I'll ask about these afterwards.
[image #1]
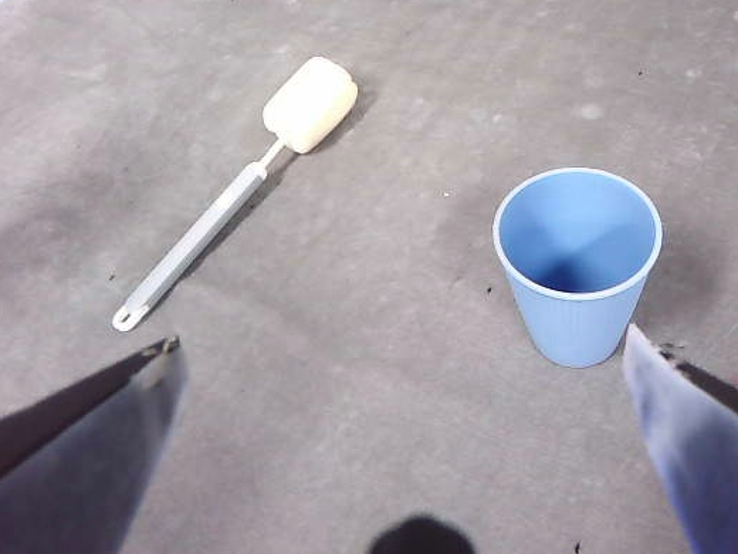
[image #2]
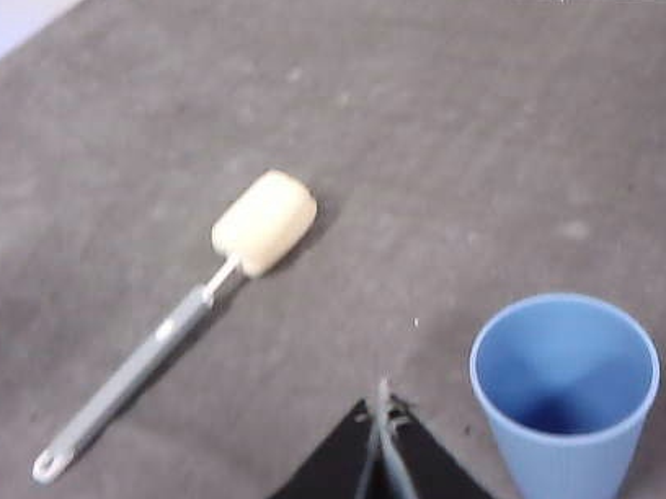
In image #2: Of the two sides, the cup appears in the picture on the right.
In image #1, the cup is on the right.
